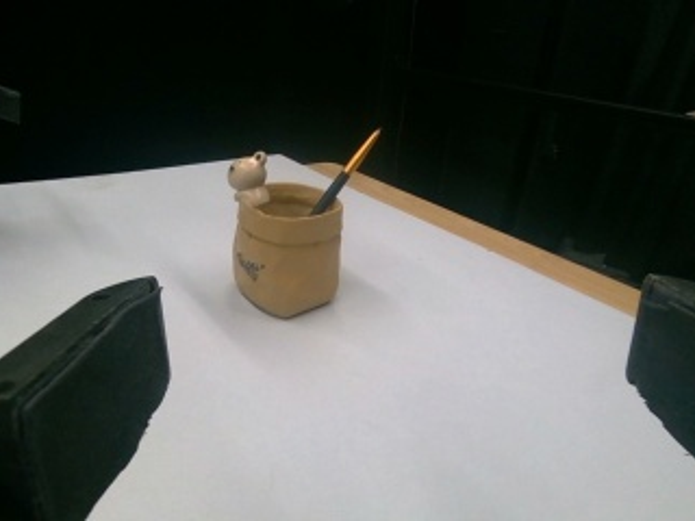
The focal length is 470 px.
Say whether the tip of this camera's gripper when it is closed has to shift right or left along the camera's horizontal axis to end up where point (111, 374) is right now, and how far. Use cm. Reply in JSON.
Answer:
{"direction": "left", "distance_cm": 4.6}

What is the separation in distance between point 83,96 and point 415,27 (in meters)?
1.005

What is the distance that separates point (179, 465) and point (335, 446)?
2.99 inches

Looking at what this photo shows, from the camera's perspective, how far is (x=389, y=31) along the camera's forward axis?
1.420 meters

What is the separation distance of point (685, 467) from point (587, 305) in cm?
16.7

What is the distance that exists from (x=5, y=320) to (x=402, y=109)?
4.722ft

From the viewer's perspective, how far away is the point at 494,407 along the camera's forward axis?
0.905 ft

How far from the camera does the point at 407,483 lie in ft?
0.737

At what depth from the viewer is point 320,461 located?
0.761 feet

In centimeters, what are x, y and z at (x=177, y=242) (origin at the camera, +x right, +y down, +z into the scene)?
(-15.8, -1.7, 43.9)

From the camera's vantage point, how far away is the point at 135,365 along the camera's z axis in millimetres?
77

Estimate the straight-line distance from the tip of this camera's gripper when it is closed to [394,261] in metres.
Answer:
0.329

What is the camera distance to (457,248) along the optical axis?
478mm

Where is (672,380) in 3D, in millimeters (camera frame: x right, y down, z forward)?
(53, 20, 76)

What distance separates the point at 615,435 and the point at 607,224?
6.153 feet

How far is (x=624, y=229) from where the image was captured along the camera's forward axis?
1.842 m

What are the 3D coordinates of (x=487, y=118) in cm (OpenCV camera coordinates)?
(44.8, -45.6, 150.3)

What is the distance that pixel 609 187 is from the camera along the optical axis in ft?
6.053

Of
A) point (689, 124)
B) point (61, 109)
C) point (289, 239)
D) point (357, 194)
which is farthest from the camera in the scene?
point (689, 124)

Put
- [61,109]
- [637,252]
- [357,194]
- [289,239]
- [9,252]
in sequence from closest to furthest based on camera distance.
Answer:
[289,239]
[9,252]
[357,194]
[61,109]
[637,252]

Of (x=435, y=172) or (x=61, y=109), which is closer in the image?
(x=61, y=109)

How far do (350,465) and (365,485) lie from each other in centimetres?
1.3

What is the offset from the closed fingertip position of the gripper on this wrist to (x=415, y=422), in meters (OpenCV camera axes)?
(0.028, 0.083, 0.148)

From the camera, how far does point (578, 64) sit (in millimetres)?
1476

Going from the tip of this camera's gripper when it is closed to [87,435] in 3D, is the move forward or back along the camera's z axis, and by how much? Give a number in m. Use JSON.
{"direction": "back", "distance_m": 0.047}

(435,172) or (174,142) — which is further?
(435,172)
